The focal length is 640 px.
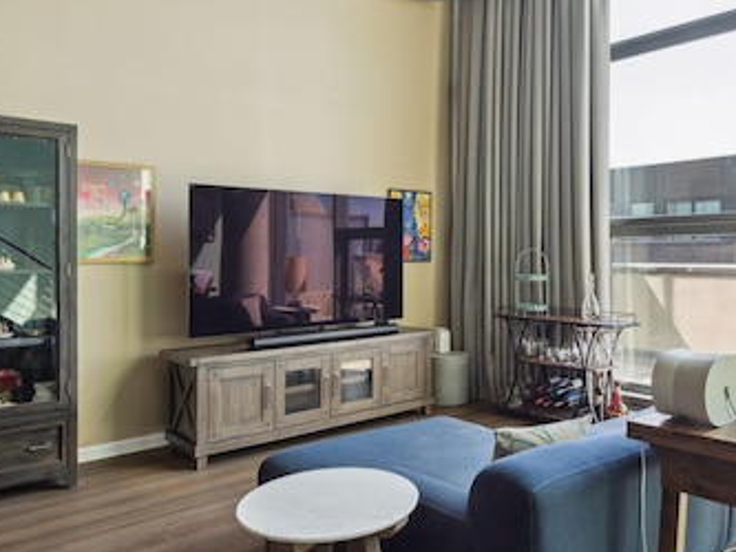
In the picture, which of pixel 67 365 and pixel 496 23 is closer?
pixel 67 365

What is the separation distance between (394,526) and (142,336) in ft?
9.78

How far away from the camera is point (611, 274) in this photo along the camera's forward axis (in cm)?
453

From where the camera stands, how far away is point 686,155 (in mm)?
4086

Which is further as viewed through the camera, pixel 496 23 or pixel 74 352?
pixel 496 23

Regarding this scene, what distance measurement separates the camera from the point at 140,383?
422 centimetres

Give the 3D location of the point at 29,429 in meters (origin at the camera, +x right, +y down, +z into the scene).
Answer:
(-1.66, 0.76, 3.57)

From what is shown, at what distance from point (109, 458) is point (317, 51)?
3034 mm

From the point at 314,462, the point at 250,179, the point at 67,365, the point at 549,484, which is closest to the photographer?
the point at 549,484

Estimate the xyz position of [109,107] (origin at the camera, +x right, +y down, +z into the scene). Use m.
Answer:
(-1.50, -1.01, 4.01)

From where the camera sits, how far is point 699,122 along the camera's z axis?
4002mm

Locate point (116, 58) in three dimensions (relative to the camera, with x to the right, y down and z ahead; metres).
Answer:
(-1.47, -1.31, 4.02)

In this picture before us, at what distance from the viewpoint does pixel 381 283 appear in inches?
189

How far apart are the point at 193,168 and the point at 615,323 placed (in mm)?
2899

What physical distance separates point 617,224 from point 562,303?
0.72 metres

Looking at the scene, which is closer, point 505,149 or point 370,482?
point 370,482

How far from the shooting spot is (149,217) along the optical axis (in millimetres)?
4165

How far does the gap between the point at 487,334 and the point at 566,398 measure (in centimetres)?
91

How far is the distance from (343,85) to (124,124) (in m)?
1.63

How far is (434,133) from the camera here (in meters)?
5.48

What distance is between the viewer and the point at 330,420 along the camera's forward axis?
4.36 meters

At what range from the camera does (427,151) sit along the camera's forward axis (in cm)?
544

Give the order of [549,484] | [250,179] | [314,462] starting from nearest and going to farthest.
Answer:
[549,484] → [314,462] → [250,179]
